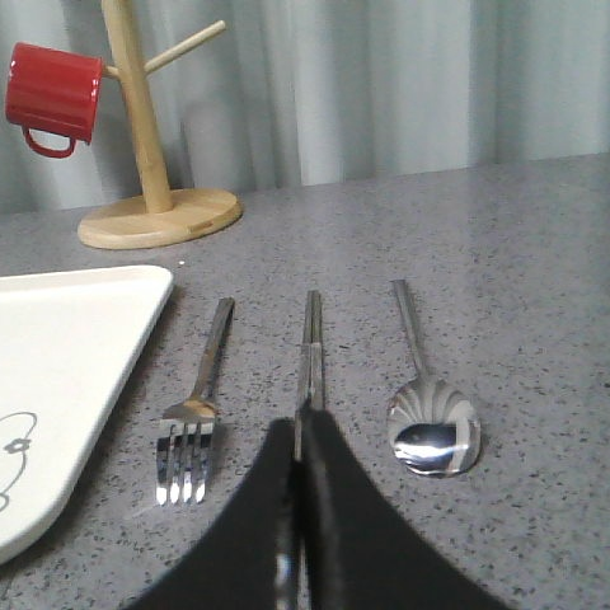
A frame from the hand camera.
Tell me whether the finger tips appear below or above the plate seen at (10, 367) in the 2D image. below
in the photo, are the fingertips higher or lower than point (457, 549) higher
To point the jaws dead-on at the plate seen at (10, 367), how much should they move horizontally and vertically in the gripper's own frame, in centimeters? 16.2 centimeters to the left / 9.4 centimeters down
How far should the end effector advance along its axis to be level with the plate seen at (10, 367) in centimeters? 21.7 centimeters
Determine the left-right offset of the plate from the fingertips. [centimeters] 16.2 centimeters to the left
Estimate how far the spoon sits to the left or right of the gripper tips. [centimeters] 5.4 centimeters to the right
